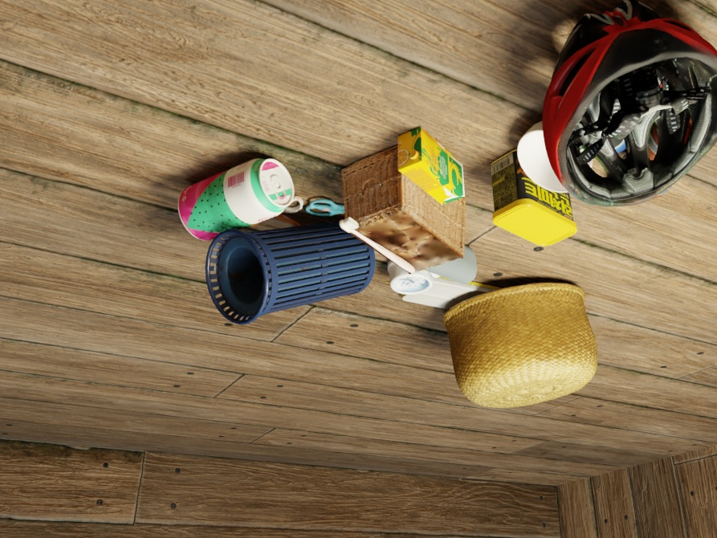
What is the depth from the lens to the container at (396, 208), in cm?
113.1
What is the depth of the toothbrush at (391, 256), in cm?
108.9
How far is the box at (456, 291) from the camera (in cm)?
153.0
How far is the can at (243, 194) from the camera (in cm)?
109.9
